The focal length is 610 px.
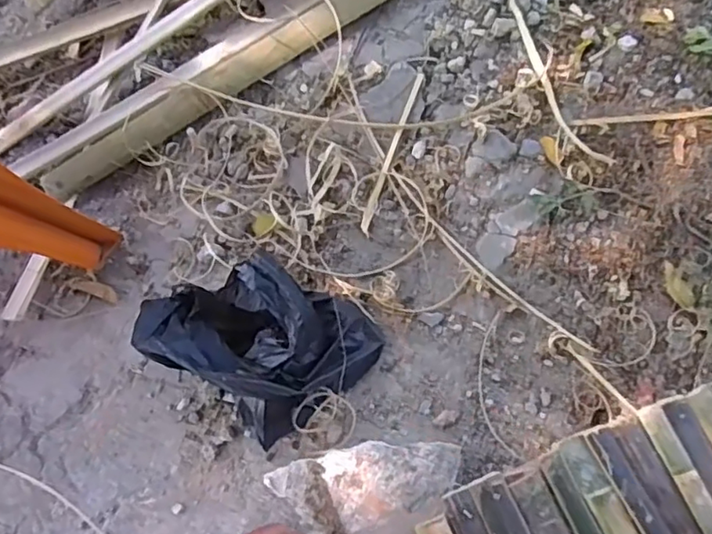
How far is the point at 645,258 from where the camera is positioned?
2.267ft

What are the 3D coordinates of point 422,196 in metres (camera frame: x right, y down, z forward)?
(0.079, -0.084, 0.733)

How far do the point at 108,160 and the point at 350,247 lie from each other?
13.29 inches

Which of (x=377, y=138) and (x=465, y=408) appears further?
(x=377, y=138)

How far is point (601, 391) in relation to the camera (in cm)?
65.6

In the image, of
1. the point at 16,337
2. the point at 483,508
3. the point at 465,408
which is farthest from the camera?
the point at 16,337

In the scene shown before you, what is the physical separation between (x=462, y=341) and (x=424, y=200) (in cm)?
17.4

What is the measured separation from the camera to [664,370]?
0.662 m

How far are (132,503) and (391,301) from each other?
1.167ft

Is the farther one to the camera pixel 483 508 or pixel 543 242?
pixel 543 242

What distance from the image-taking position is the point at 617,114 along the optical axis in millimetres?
730

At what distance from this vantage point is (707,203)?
0.672 metres

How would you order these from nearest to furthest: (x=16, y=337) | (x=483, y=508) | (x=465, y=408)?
1. (x=483, y=508)
2. (x=465, y=408)
3. (x=16, y=337)

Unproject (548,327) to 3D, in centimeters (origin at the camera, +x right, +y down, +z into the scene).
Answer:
(21.5, 6.8, 68.8)

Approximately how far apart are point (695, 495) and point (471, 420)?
211mm

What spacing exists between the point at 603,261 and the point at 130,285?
55.9cm

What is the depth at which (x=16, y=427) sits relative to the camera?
0.690 meters

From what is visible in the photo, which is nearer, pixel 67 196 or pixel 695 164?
pixel 695 164

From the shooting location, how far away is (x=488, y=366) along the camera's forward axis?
67.4cm

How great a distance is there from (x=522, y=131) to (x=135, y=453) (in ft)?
1.895

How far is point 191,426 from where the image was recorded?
0.672 metres

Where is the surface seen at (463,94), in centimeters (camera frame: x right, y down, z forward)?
(13.2, -21.2, 75.4)

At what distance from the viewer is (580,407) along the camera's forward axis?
655 millimetres
